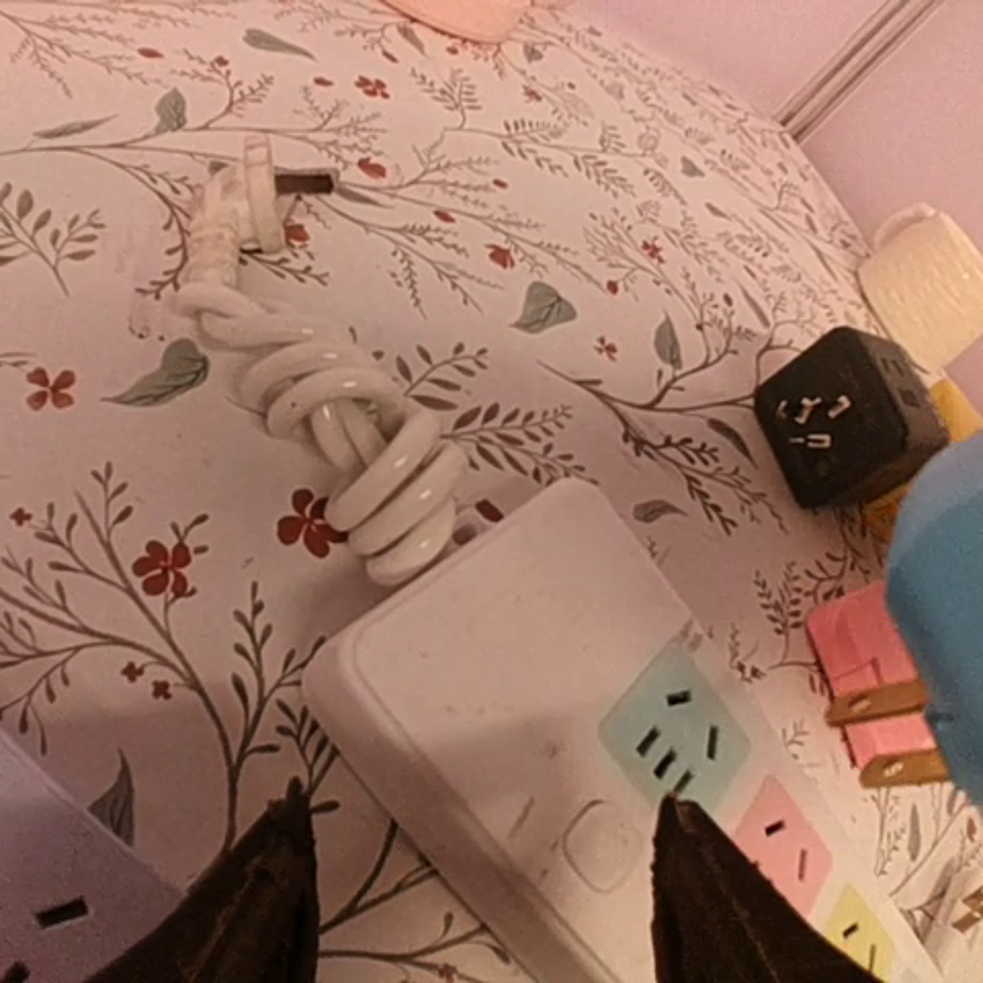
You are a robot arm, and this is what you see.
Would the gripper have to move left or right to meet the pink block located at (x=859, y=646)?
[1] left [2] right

2

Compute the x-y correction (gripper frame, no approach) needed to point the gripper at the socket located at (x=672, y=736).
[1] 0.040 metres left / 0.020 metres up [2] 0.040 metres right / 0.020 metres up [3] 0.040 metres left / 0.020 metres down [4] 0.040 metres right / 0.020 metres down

4

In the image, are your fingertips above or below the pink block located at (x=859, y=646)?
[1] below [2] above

1

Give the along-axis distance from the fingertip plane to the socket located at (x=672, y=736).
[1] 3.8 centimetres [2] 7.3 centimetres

1

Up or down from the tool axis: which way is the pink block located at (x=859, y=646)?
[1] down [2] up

1

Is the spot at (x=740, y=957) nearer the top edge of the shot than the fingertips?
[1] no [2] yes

1

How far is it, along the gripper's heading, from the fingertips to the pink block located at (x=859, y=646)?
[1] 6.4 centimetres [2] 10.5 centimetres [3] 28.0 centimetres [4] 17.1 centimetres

2

